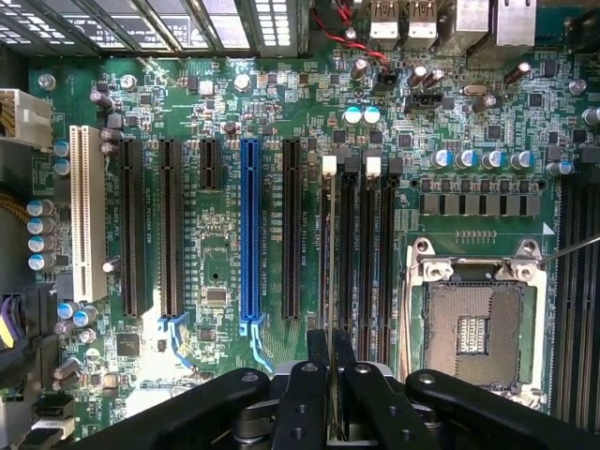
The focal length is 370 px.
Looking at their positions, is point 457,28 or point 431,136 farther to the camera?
point 431,136

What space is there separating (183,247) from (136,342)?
0.188ft

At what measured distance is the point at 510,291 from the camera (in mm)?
191

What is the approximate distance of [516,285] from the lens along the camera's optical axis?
0.190m

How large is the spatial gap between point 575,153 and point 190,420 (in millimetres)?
214

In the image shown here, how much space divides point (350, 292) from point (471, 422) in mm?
105

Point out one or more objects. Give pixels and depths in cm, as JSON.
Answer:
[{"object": "ram", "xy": [329, 281], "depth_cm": 18.5}]

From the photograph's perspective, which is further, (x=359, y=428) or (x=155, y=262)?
(x=155, y=262)

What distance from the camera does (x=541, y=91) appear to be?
18.6 centimetres

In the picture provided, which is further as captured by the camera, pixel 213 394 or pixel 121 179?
pixel 121 179

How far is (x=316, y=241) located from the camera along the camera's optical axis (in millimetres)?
192

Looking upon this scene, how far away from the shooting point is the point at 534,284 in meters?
0.190

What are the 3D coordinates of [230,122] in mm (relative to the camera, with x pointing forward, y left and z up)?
(186, 35, 54)

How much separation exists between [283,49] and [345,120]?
0.045m

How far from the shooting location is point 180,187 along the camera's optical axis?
0.618 feet

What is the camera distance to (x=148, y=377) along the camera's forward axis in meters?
0.196

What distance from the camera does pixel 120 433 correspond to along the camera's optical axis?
0.074 m

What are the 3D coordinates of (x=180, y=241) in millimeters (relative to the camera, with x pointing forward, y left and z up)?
(191, 62, -6)
